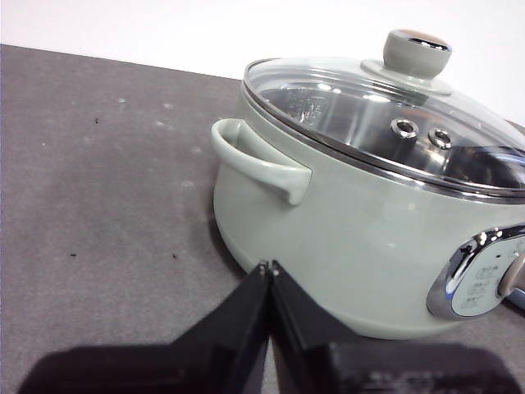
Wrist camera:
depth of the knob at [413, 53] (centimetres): 26
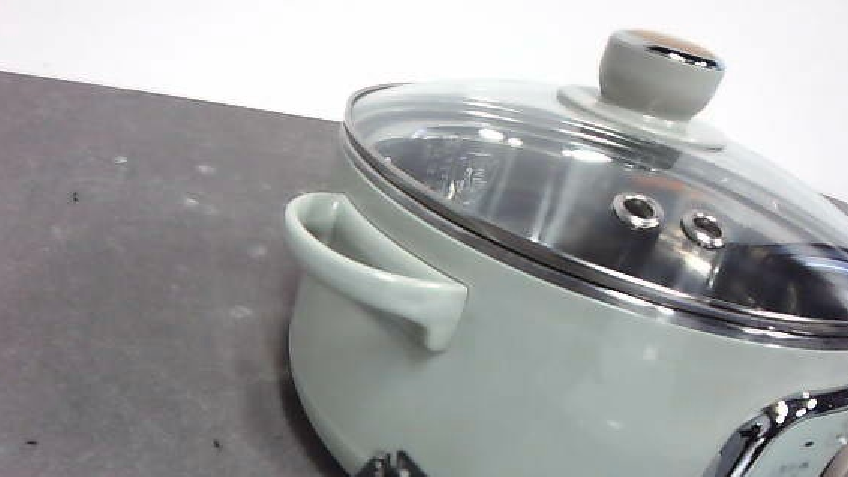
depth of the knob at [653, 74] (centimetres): 26
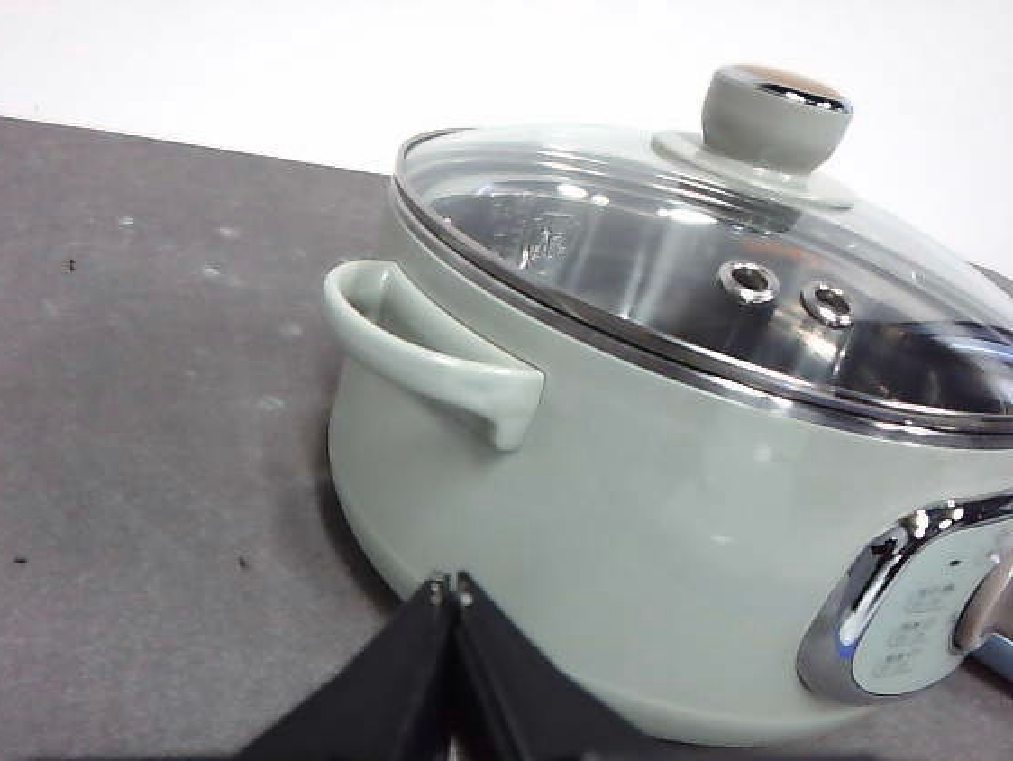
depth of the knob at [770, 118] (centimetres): 26
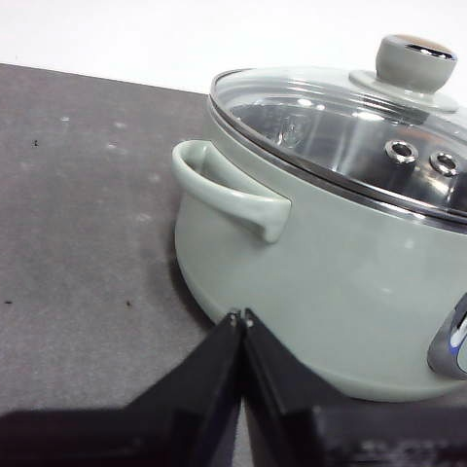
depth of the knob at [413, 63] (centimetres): 26
